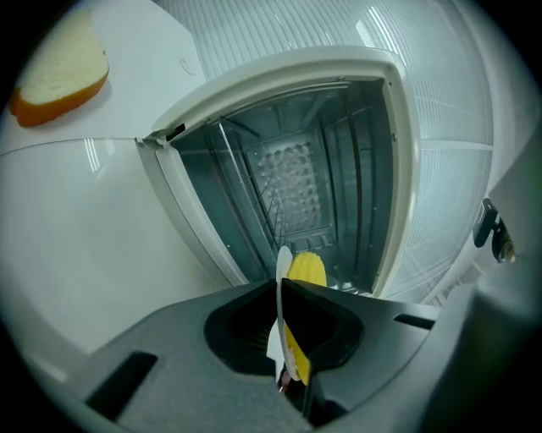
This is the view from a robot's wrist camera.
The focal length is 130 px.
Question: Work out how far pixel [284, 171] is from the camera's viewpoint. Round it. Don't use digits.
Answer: thirty-three centimetres

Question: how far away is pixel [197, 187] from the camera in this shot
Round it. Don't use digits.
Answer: fourteen centimetres

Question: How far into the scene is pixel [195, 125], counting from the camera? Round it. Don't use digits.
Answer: ten centimetres

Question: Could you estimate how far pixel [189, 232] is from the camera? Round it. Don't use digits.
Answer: fifteen centimetres

